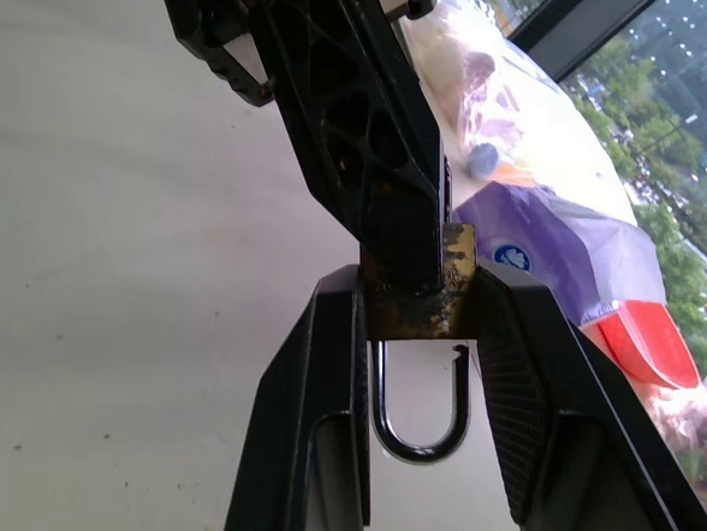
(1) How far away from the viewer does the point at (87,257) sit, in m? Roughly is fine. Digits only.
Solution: 0.20
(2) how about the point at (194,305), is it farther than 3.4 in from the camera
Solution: Yes.
